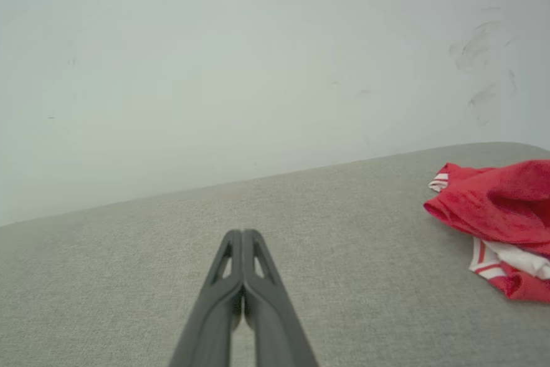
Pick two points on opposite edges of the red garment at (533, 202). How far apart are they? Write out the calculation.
Physical size ≈ 6.4 cm
Edge pixels: (527, 248), (539, 160)
Size in the image = sqrt((539 - 527)^2 + (248 - 160)^2) = 89 px
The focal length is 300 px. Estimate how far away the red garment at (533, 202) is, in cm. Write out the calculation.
Depth = focal length * physical size / size in the image = 300 * 6.4 / 89 = 21.6 cm
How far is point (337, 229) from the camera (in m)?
0.314
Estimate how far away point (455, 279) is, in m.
0.231
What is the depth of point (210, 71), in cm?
58.7
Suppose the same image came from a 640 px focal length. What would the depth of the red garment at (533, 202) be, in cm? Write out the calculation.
Depth = focal length * physical size / size in the image = 640 * 6.4 / 89 = 46.0 cm
